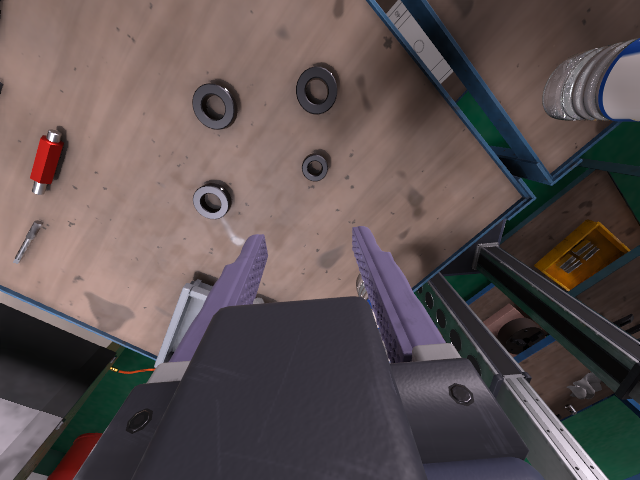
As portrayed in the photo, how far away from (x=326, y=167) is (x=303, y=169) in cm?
2.6

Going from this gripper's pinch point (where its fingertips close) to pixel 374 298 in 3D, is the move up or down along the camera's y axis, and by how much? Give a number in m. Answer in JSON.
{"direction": "down", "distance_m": 0.025}

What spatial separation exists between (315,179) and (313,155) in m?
0.027

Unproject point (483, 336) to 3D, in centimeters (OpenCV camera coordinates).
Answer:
(46.8, 27.6, 71.7)

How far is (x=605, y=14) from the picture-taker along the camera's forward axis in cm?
24.6

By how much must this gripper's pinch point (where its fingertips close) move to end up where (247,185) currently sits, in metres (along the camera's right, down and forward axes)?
(-0.081, -0.067, 0.136)

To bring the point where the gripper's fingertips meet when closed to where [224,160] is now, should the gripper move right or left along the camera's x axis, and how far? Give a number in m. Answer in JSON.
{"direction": "left", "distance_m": 0.104}

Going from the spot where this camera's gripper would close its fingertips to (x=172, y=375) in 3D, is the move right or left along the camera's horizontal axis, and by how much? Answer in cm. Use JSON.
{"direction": "left", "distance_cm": 3.4}

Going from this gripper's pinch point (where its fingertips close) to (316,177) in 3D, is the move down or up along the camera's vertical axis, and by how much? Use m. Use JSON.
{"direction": "up", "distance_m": 0.073}

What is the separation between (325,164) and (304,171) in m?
0.025

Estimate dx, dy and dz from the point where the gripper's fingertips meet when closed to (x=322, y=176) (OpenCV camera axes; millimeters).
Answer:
(10, -74, 121)

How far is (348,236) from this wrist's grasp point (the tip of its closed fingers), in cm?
17.7

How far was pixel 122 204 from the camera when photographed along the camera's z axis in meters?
0.308

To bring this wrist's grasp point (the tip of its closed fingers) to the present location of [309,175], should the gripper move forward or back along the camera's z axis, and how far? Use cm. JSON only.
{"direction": "forward", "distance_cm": 12.0}

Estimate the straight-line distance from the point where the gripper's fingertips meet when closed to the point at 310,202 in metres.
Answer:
0.156

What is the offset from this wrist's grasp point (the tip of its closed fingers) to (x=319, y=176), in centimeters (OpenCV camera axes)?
(0.7, -7.4, 12.1)

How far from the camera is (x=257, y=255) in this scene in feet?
0.466

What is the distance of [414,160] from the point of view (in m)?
0.299

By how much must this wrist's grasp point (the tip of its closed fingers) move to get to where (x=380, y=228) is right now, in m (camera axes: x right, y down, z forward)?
(0.088, -0.017, 0.168)

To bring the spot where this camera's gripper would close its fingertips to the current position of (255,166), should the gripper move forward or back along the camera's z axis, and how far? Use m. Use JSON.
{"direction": "forward", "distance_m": 0.127}
